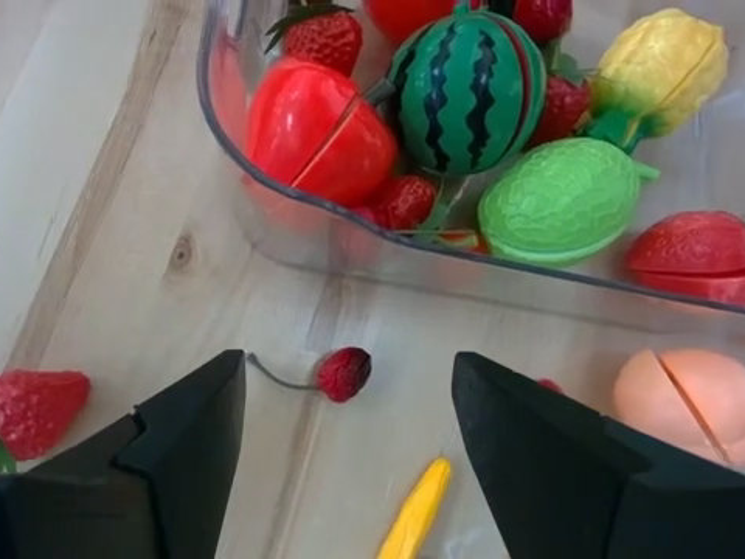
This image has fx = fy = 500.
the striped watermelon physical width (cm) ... 6
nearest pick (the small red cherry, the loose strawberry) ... loose strawberry
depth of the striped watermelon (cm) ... 18
